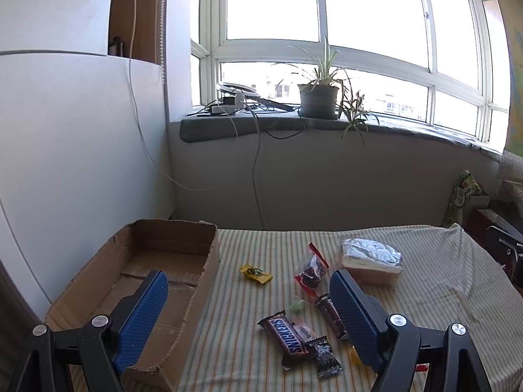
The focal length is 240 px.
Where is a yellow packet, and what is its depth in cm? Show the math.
Location: (255, 273)
Endpoints: (240, 268), (269, 280)
Span in pixels = sqrt((269 - 240)^2 + (280 - 268)^2) = 31 px
Physical span ≈ 4.9 cm
Depth = focal length * physical span / span in pixels = 240 * 4.9 / 31 = 37.9 cm
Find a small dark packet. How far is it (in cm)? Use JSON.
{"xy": [324, 356], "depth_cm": 21.5}
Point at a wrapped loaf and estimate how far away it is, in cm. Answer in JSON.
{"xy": [370, 260], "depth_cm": 31.7}
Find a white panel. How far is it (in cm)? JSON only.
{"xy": [61, 164], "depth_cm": 29.5}
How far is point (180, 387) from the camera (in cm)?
18.9
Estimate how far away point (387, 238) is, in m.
0.426
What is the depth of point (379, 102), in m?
1.325
